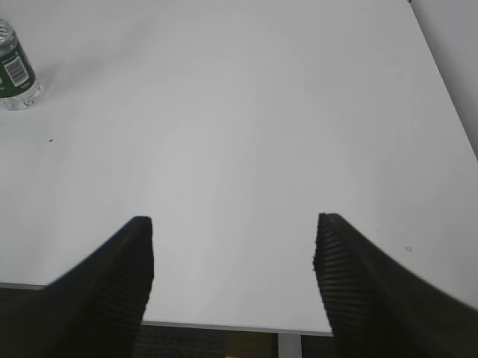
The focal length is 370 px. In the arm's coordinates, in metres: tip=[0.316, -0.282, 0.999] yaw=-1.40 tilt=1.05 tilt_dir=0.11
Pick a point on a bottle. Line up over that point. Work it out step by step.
Bottle: pixel (15, 71)
Spot straight below the gripper: below the image
Error right in the image ≈ -0.223 m
Error up in the image ≈ 0.281 m
Image right, in the arm's axes = (cos(yaw), sin(yaw)) = (cos(-1.40), sin(-1.40)) = (0.170, -0.985)
Image up, in the arm's axes = (-sin(yaw), cos(yaw)) = (0.985, 0.170)
Move = error right × image right + error up × image up = -0.223 × (0.170, -0.985) + 0.281 × (0.985, 0.170) = (0.239, 0.267) m
Goal = tip + move = (0.316, -0.282) + (0.239, 0.267) = (0.555, -0.015) m
Distance to move = √(0.239² + 0.267²) = 0.358 m
Already lined up (within 0.02 m)? 0.358 ≥ 0.02, so no
